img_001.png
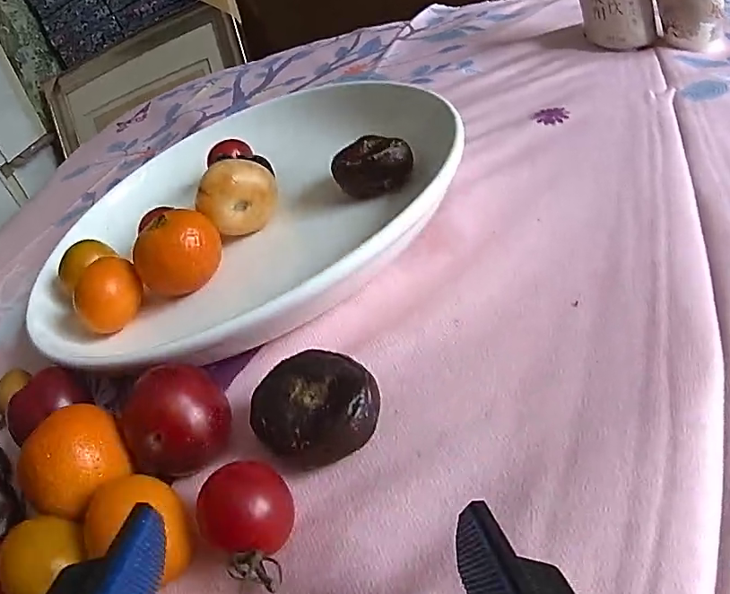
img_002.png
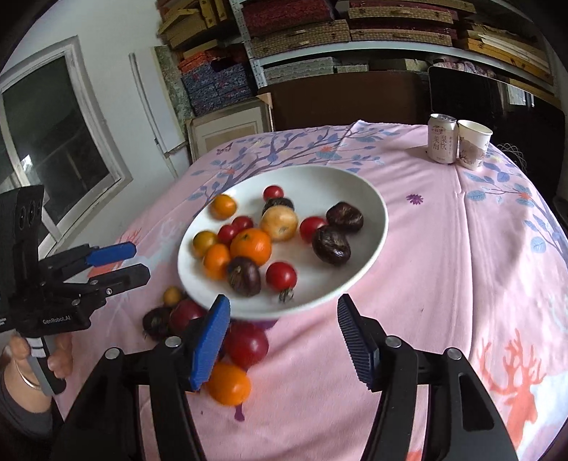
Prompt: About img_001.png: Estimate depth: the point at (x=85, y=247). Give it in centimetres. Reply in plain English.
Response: About 28.2cm from the camera.

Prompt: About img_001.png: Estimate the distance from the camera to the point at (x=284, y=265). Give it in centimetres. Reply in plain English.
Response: Looks like 26.7cm.

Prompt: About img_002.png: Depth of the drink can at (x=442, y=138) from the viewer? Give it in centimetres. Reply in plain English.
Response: Depth: 30.6cm.

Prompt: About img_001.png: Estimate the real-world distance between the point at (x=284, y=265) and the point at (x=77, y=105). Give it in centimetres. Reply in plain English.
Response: It comes to 145.4cm.

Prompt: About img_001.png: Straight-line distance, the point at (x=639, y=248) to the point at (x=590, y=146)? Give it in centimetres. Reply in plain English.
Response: About 9.7cm, straight-line.

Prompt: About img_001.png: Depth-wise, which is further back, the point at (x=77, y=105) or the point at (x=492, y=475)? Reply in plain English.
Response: the point at (x=77, y=105)

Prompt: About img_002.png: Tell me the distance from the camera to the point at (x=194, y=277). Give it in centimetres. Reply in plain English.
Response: That's 23.9cm.

